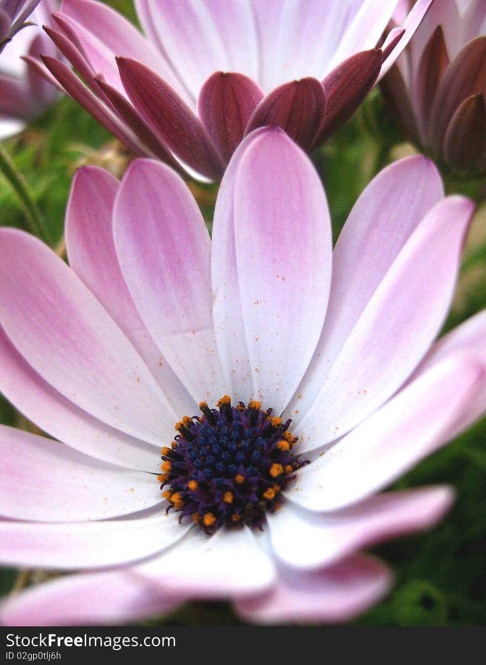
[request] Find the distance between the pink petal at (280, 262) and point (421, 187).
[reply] 1.4 centimetres
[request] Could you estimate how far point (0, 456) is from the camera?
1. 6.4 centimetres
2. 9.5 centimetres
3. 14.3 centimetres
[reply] 2.
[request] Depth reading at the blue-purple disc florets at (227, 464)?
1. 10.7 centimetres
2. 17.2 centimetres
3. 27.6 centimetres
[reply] 1.
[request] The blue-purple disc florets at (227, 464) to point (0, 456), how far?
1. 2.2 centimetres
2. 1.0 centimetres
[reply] 1.
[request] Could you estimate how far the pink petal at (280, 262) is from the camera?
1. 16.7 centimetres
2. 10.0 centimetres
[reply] 2.
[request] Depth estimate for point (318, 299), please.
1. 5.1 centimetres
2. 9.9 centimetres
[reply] 2.
